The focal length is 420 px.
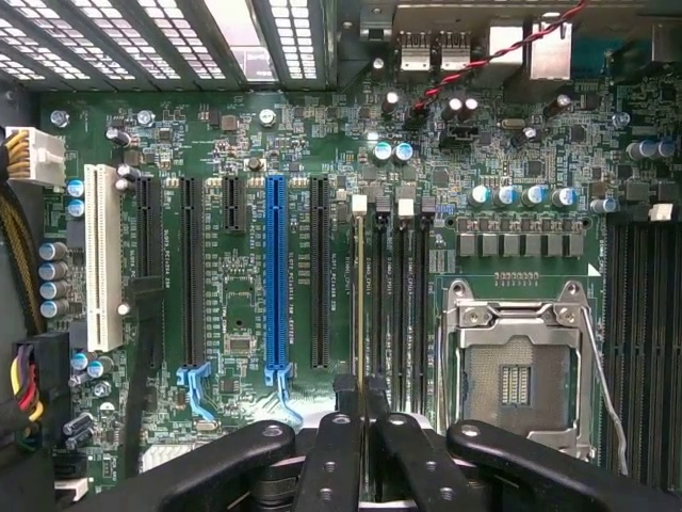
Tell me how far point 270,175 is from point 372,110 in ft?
0.19

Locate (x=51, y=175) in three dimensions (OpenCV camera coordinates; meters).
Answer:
(-0.133, -0.039, 0.191)

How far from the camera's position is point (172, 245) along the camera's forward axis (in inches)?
7.99

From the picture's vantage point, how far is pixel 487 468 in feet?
0.31

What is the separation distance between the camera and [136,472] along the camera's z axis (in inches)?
8.09

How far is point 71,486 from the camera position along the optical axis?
7.93 inches

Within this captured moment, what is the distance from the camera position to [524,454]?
90 millimetres

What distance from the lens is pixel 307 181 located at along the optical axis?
0.20 metres

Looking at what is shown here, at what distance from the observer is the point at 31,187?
7.57 inches

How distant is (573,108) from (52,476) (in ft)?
0.96

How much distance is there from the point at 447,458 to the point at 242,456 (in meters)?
0.04

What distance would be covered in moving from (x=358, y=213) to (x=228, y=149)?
0.233ft

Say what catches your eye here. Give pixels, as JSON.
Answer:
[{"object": "thin olive-green ram", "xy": [360, 289]}]

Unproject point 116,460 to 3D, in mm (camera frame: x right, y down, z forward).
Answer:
(-111, 99, 207)

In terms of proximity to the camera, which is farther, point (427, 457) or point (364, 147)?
point (364, 147)

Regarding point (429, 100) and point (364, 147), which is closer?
point (429, 100)

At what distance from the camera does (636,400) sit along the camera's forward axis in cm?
20.2

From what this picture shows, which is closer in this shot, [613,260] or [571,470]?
[571,470]
